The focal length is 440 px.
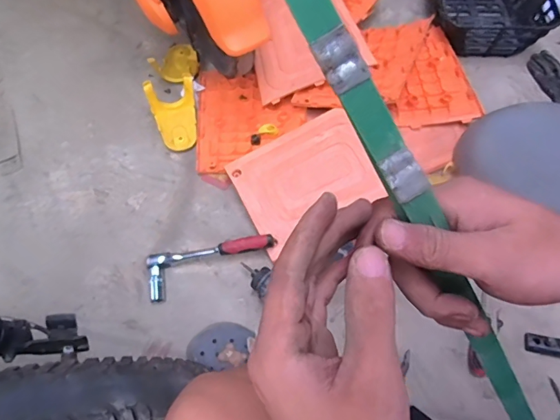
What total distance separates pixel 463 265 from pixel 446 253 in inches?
0.40

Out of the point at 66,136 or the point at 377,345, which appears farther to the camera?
the point at 66,136

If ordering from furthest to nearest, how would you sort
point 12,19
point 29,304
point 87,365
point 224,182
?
point 12,19 → point 224,182 → point 29,304 → point 87,365

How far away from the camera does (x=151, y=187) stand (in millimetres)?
940

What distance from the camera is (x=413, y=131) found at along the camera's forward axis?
96.4 cm

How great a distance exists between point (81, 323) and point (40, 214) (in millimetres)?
277

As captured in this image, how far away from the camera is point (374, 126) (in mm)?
207

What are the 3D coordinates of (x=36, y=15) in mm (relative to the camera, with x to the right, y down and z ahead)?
(-697, -556, 1231)

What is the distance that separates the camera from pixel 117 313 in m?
0.79

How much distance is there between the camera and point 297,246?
212mm

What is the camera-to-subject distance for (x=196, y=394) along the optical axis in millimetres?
322

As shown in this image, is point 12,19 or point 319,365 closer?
point 319,365

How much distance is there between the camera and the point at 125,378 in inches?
16.27

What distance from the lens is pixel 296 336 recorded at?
0.655 ft

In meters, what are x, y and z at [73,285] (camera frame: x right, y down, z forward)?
(-0.393, 0.143, 0.822)

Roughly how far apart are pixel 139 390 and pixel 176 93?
0.81 m

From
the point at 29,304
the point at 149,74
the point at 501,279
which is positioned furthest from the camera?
the point at 149,74

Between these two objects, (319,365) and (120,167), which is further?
(120,167)

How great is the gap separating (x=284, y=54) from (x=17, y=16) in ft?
2.67

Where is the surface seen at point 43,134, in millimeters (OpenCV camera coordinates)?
(-557, -177, 1013)

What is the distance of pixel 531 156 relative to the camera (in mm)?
772

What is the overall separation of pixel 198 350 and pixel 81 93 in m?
0.74

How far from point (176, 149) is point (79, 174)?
21.9 cm
